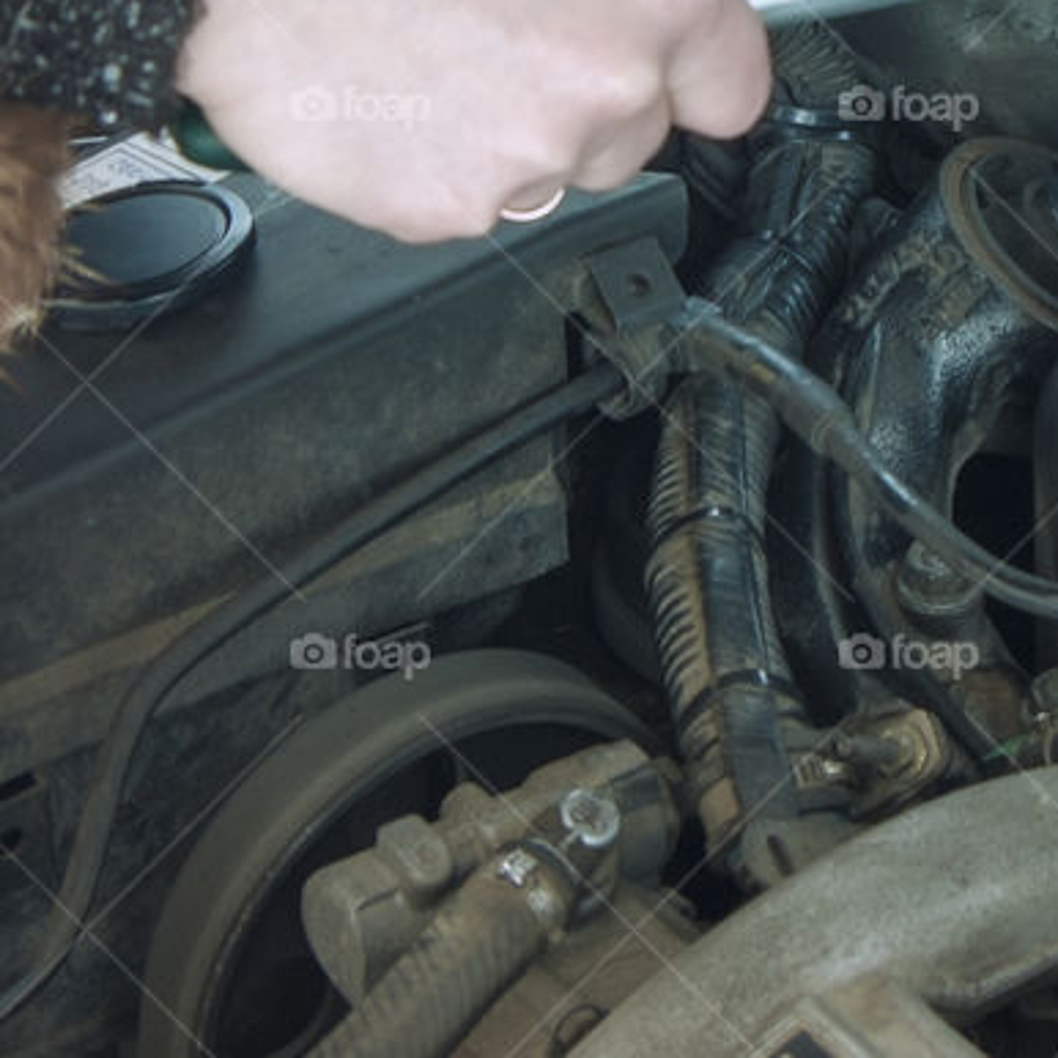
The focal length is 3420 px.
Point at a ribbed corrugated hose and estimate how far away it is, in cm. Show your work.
Pixel: (735, 464)
Endpoints: (711, 842), (809, 28)
Apparent size = sqrt((809 - 711)**2 + (842 - 28)**2) = 820 px
Physical size ~ 18.4 cm
Depth = focal length * physical size / apparent size = 3420 * 18.4 / 820 = 76.7 cm
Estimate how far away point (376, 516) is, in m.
0.735
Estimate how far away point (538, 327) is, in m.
0.771
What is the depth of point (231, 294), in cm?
74.7
